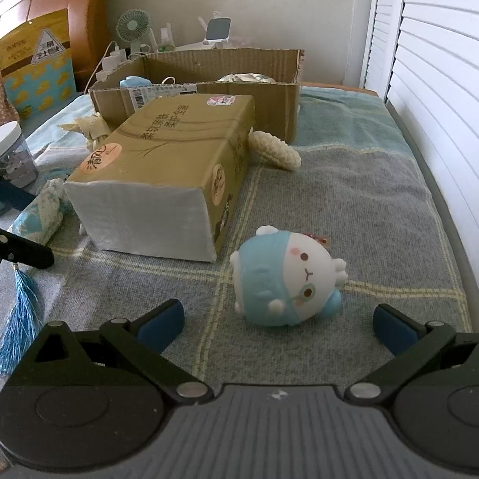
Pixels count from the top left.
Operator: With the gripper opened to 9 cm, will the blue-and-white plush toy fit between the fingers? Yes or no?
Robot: yes
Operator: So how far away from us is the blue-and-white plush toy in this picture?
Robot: 12.5 cm
